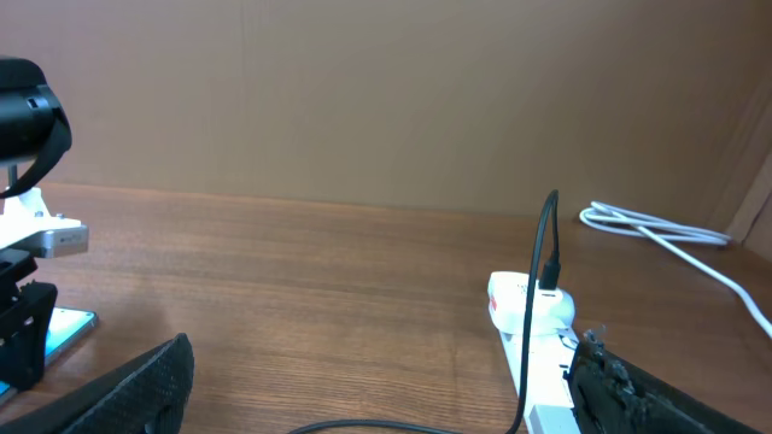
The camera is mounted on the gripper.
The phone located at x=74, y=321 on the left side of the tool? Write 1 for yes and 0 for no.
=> 1
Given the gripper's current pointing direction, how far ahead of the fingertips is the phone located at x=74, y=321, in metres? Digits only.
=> 0.203
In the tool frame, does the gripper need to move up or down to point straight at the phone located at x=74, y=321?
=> down
